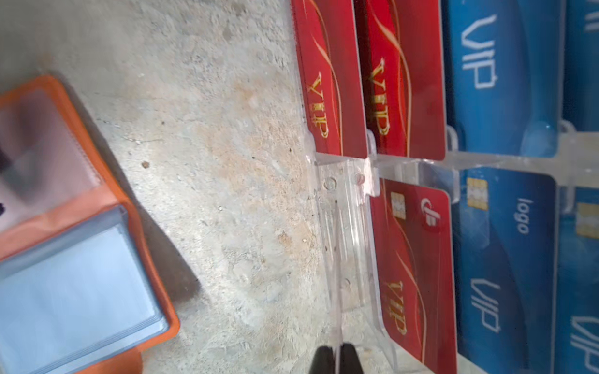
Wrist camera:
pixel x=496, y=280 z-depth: 11.9 centimetres.
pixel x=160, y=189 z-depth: 19.6 centimetres.
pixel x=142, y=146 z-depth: 19.0 centimetres.
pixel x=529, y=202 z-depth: 10.1 centimetres.
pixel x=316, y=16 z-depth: 14.4 centimetres.
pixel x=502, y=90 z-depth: 10.0 centimetres.
